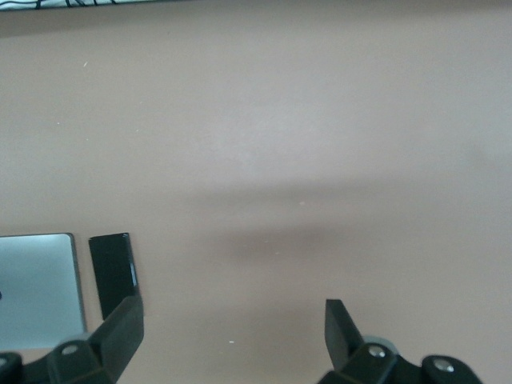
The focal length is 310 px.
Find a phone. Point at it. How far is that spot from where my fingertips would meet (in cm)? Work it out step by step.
Where the fingertips would meet: at (237, 305), depth ≈ 16.4 cm
Phone: at (112, 268), depth ≈ 54.2 cm
Forward = object depth - fingertip depth = 54.2 - 16.4 = 37.8 cm
Right of the fingertips ≈ -24.6 cm
Down from the fingertips ≈ 7.3 cm
Distance = sqrt(forward^2 + right^2 + down^2) = sqrt(37.8^2 + (-24.6)^2 + 7.3^2) = 45.7 cm
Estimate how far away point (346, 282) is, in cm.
54.0
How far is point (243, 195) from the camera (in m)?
0.529
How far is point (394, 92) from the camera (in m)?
0.502
